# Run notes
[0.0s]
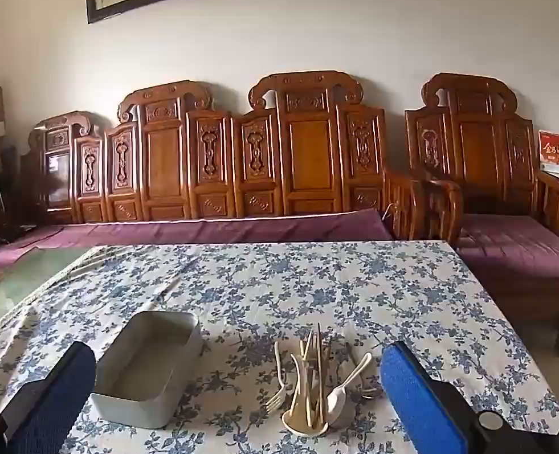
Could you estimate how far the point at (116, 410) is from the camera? 0.37 metres
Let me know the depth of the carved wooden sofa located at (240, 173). 1.59 metres
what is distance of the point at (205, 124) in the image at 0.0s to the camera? 1.59 metres
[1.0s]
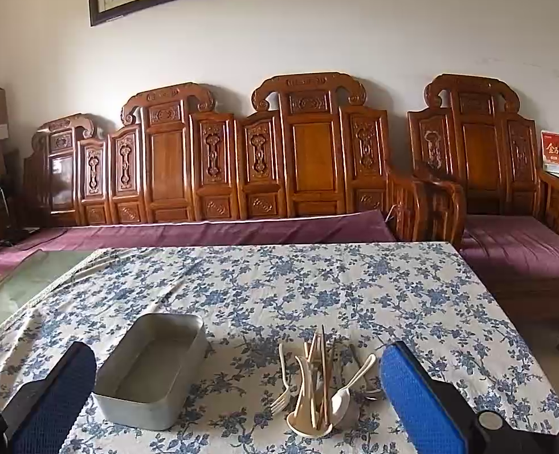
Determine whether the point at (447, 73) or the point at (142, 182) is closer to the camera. the point at (447, 73)
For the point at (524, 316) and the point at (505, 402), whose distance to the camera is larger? the point at (524, 316)
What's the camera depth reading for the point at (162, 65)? 1.59 metres
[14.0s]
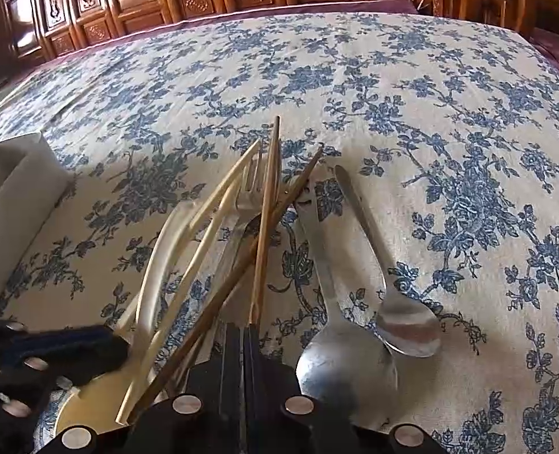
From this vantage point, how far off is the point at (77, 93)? 0.45 metres
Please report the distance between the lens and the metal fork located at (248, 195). 0.22 metres
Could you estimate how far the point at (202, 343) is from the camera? 0.16 metres
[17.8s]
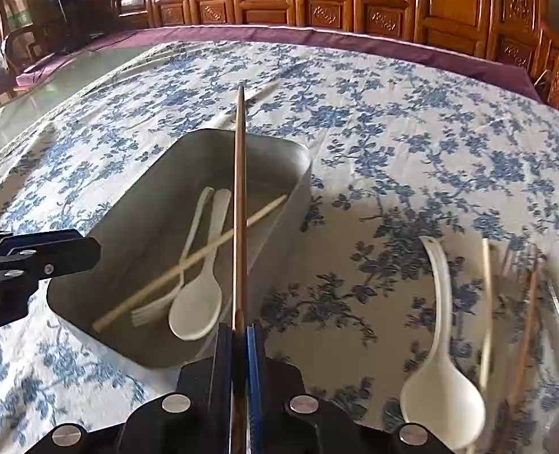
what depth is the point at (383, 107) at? 0.44 metres
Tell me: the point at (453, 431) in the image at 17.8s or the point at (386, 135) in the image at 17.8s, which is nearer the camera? the point at (453, 431) in the image at 17.8s
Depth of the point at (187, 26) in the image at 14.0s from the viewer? 1.01 metres
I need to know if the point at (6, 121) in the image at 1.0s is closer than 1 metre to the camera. no
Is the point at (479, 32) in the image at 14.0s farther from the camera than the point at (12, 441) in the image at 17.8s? yes
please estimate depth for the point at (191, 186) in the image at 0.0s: 1.63 metres
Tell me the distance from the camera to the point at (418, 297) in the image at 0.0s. 0.65 metres
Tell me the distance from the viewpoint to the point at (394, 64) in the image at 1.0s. 1.46 metres
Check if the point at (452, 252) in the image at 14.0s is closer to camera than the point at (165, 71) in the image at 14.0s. yes
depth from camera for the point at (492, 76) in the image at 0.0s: 1.39 metres
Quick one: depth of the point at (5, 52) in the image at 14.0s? 1.29 metres
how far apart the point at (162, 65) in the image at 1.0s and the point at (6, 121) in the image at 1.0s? 1.23 metres
